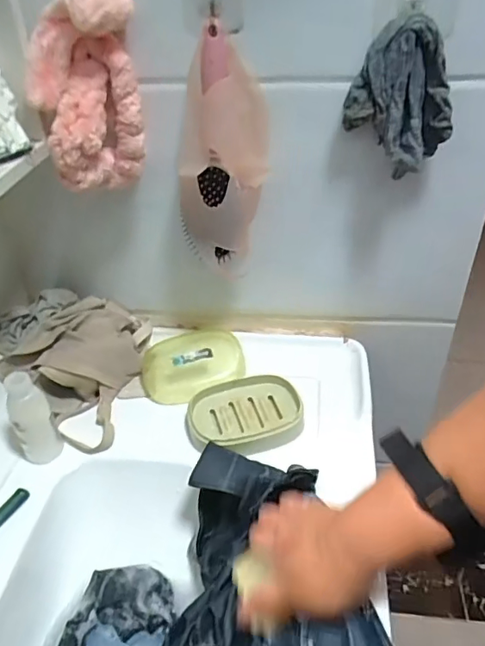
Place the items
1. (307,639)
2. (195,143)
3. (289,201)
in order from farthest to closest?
1. (289,201)
2. (195,143)
3. (307,639)

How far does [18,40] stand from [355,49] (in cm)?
34.4

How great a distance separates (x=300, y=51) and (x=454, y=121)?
192 millimetres

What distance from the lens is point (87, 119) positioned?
48.6cm

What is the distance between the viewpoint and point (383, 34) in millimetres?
475

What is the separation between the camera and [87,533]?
0.562 metres

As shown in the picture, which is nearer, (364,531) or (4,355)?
(364,531)

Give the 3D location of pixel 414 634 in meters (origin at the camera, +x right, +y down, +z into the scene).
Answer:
(0.375, 0.679, 1.128)

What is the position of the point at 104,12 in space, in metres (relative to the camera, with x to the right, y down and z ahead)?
(-0.116, -0.261, 0.437)

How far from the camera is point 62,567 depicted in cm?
54.8

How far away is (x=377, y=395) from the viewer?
2.629 feet

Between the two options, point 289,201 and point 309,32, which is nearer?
point 309,32

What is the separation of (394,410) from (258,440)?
33.0 centimetres

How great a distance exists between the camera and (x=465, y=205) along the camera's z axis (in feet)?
2.089

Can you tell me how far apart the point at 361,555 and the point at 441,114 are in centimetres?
40.8

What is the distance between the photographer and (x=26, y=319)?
648mm

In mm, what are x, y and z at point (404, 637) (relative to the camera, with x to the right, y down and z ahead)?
(352, 684, 1124)

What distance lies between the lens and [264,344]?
0.701 metres

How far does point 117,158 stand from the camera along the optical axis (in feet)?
1.759

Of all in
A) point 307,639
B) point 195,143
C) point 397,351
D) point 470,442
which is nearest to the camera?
point 470,442

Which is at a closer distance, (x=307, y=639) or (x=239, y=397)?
(x=307, y=639)

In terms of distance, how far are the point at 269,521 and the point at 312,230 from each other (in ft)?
1.163

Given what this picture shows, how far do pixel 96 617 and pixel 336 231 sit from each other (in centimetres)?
50.9
